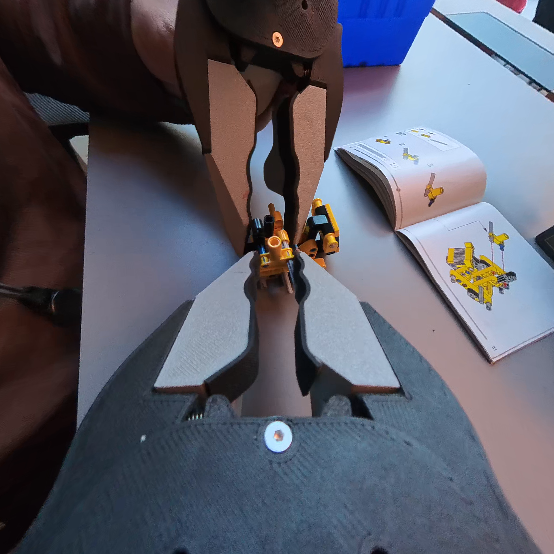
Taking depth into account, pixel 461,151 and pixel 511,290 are 13.4 cm apart.
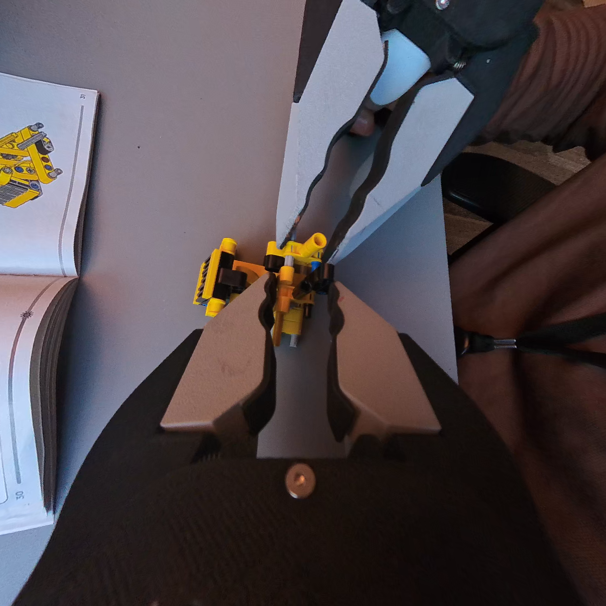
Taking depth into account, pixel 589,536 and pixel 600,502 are 2.1 cm apart.
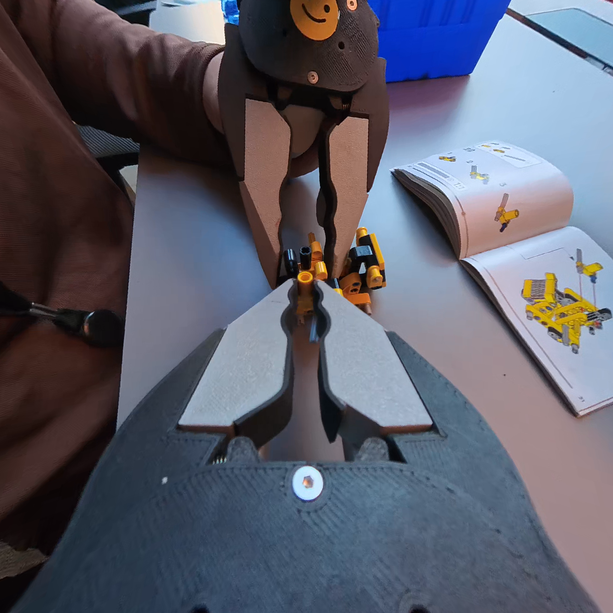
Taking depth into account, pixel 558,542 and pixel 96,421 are 30.1 cm apart.
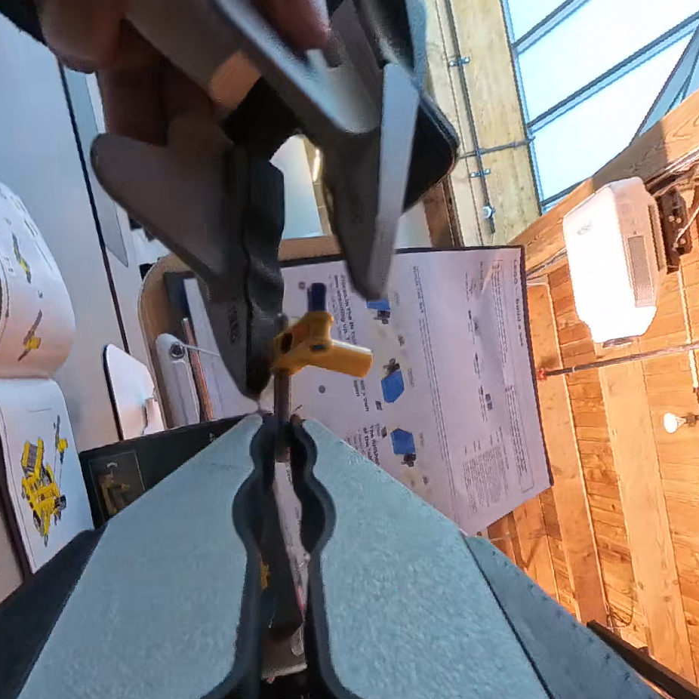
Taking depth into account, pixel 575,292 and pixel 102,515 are 353.1 cm apart.
